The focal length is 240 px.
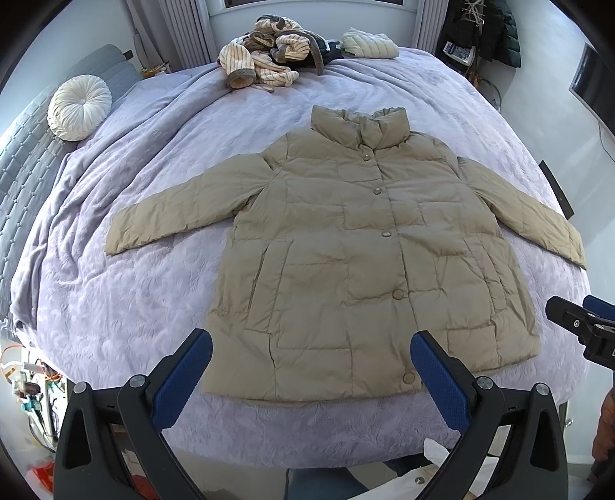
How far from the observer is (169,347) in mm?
342

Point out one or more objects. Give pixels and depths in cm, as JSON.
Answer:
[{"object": "lavender-covered bed", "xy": [134, 308], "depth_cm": 37.2}]

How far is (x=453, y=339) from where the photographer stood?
0.284m

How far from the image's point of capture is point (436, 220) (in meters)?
0.384

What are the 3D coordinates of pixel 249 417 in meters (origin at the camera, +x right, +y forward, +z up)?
(-0.086, 0.276, -0.220)

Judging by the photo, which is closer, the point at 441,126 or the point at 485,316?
the point at 485,316

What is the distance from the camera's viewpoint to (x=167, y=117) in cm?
56.8

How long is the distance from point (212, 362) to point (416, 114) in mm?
818

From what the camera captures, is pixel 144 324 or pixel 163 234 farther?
pixel 163 234

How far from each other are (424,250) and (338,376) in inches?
9.44

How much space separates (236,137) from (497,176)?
0.707 metres

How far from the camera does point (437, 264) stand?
0.347 meters

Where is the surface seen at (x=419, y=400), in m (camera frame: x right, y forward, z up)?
(0.157, 0.270, -0.197)

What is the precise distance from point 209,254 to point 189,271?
0.167 ft

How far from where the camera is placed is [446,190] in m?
0.417

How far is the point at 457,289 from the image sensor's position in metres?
0.324

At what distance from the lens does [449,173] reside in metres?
0.437

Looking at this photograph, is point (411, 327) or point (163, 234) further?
point (163, 234)
